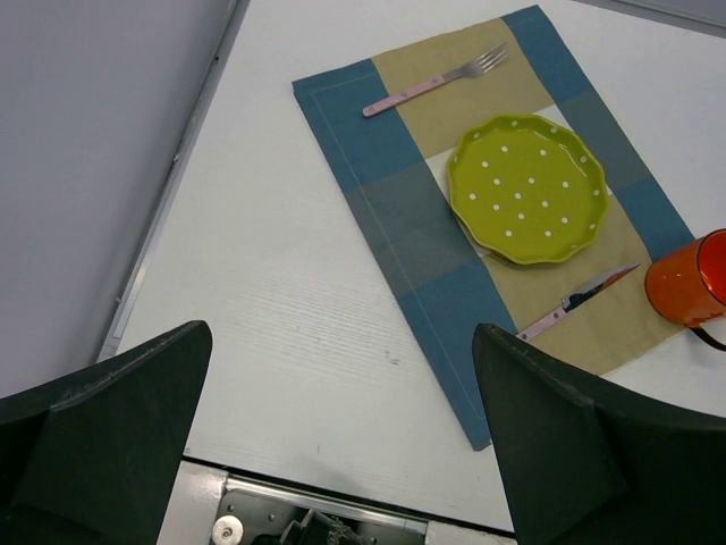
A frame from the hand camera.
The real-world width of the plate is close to 0.189m.
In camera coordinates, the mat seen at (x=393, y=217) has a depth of 0.512m.
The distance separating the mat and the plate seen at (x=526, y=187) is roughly 0.166m.
